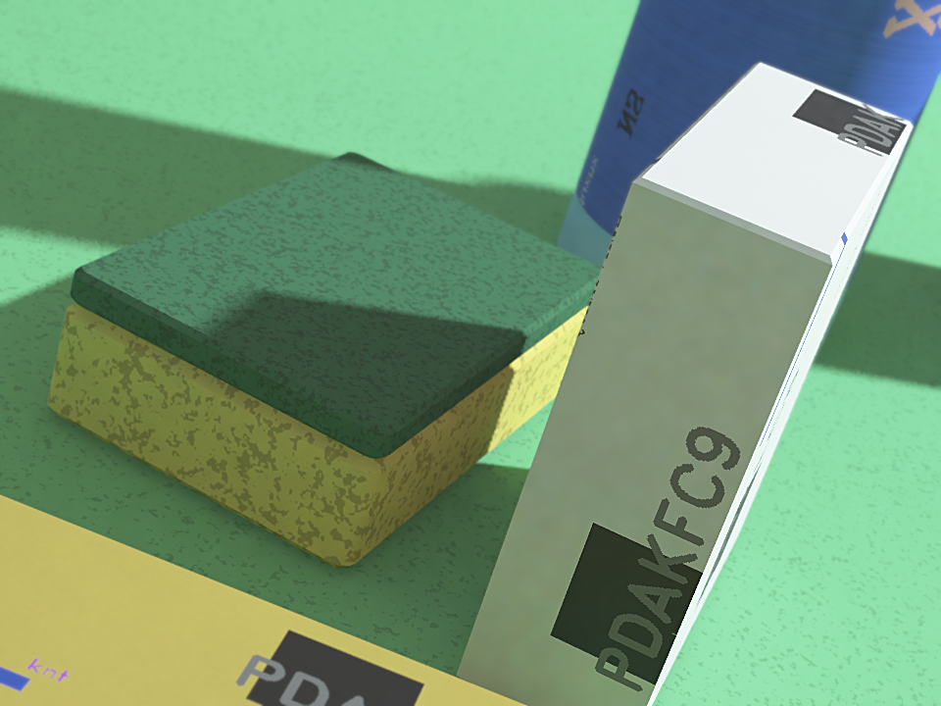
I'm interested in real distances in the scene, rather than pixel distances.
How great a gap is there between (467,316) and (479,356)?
0.55 inches

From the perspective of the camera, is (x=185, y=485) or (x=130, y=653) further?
(x=185, y=485)

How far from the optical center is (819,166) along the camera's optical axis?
25.5cm

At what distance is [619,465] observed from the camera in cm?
24.5

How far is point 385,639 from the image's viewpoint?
0.887 ft

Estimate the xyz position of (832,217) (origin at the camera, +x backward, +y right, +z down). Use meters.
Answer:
(-0.238, 0.048, -0.018)

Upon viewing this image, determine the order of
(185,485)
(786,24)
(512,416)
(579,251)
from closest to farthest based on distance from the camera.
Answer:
(185,485) < (512,416) < (786,24) < (579,251)

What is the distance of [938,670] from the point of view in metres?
0.307

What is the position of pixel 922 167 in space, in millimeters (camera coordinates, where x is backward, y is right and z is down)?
(-559, 140, -57)

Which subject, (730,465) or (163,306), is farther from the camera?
(163,306)

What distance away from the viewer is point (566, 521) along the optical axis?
0.251m

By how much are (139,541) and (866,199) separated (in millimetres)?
118

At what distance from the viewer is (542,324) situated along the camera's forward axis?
0.318m

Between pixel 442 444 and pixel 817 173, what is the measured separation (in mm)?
79

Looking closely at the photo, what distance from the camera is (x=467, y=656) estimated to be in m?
0.264

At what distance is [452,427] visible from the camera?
11.65 inches

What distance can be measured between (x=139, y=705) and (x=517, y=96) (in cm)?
34.3
